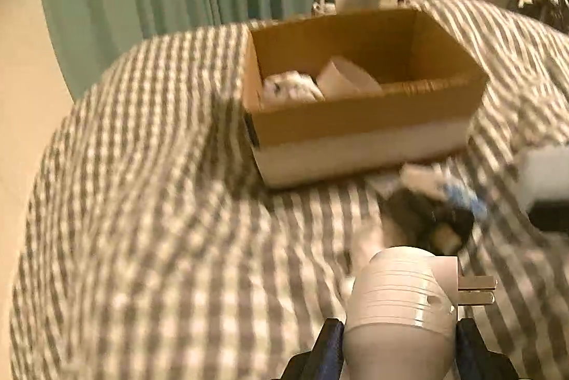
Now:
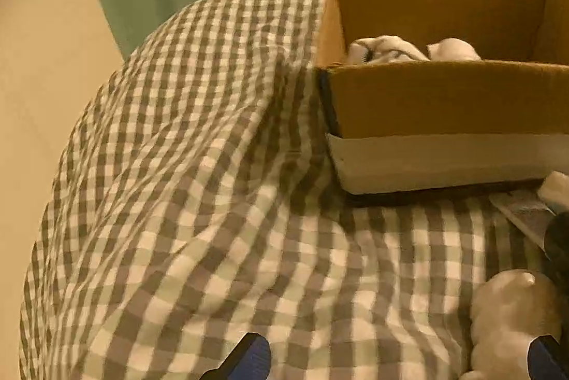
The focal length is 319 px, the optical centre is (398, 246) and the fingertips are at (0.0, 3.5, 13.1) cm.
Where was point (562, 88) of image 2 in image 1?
[408, 99]
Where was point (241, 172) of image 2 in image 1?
[196, 177]
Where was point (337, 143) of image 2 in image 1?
[259, 155]
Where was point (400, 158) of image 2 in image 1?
[297, 158]
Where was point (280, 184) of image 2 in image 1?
[223, 182]
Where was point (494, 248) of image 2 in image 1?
[366, 209]
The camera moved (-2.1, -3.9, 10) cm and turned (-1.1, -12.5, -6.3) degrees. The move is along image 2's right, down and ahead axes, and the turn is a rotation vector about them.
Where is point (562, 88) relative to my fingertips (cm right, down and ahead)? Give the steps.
Same point in image 1: (408, 99)
Lens distortion: too large to triangulate
Estimated depth ≈ 13.1 cm
Right of the camera ≈ 8.3 cm
Down from the camera ≈ -8.0 cm
From the fingertips = (right, down, depth) - fingertips = (8.3, -8.0, 13.1) - (0.0, 3.5, 13.1) = (8.3, -11.5, 0.0) cm
If I closed now, would that point be between the fingertips? no
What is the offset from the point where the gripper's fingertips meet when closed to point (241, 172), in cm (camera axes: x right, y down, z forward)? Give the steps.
Same point in image 1: (196, 177)
Lens distortion: too large to triangulate
Estimated depth ≈ 18.8 cm
Right of the camera ≈ -10.4 cm
Down from the camera ≈ -4.9 cm
From the fingertips = (right, down, depth) - fingertips = (-10.4, -4.9, 18.8) - (0.0, 3.5, 13.1) = (-10.4, -8.4, 5.7) cm
If I closed now, would that point be between the fingertips? no
